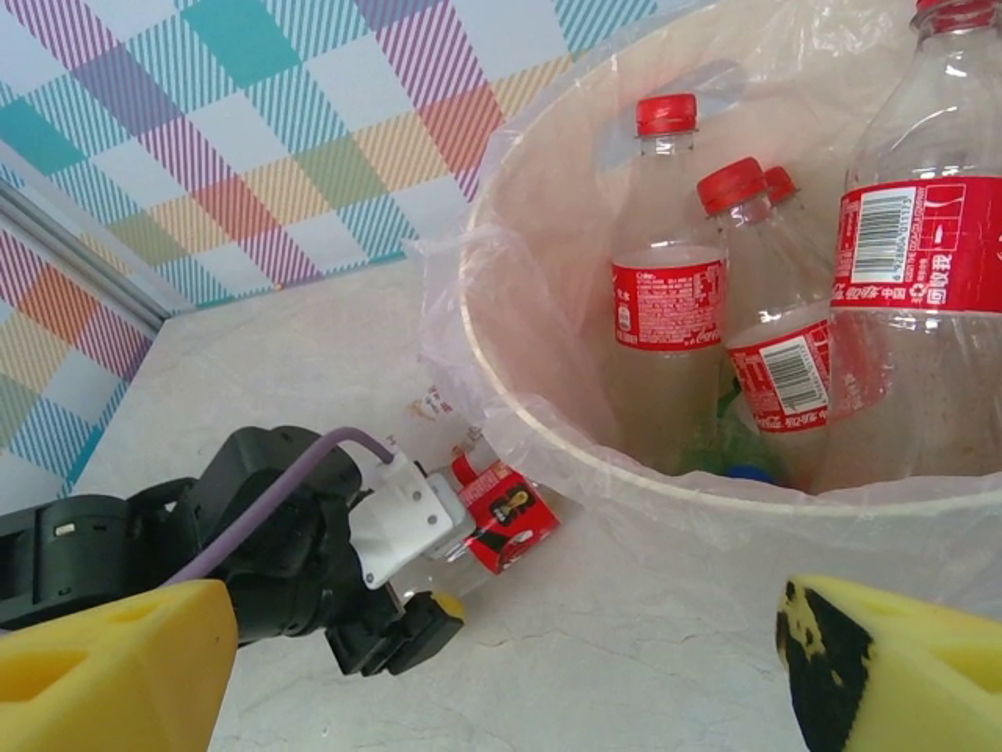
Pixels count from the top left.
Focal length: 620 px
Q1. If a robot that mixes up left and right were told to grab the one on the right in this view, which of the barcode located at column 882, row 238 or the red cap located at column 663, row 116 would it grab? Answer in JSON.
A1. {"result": "the red cap"}

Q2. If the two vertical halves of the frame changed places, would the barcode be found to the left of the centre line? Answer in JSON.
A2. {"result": "yes"}

